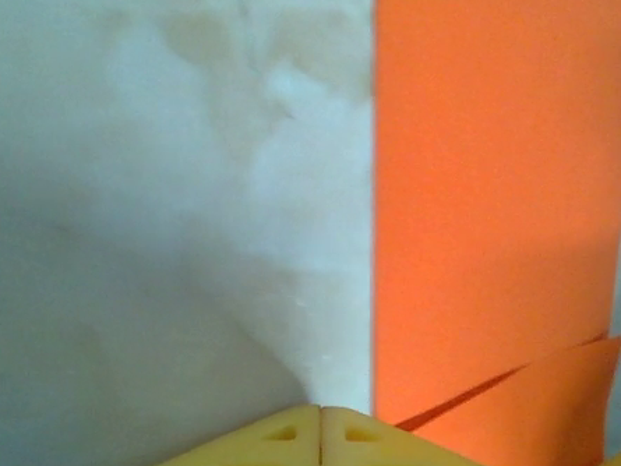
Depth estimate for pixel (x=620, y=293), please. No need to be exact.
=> About 17 cm
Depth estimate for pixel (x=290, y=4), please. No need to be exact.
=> About 8 cm
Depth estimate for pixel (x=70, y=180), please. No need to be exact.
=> About 6 cm
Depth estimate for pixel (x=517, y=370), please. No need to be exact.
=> About 14 cm
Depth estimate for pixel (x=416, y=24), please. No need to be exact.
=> About 10 cm
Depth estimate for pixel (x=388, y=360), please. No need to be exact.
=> About 11 cm
